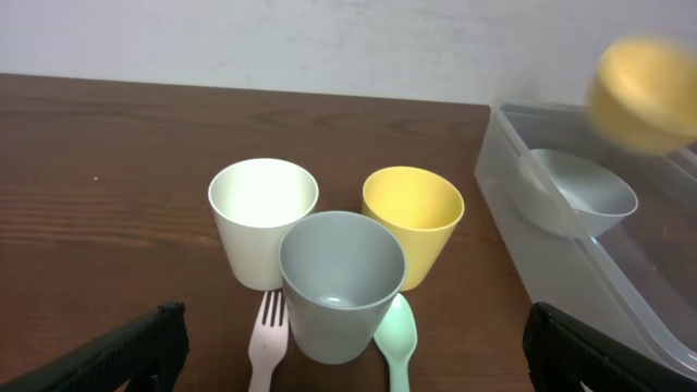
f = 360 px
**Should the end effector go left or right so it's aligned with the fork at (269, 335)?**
left

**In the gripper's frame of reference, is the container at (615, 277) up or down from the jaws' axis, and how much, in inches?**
down: 2.4 in

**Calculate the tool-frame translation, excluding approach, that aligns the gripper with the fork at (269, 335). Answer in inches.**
left: 2.3 in; down: 5.0 in

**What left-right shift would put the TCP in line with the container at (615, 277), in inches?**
right: 6.2 in

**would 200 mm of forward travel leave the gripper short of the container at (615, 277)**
no

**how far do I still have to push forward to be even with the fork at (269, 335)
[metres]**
0.110 m

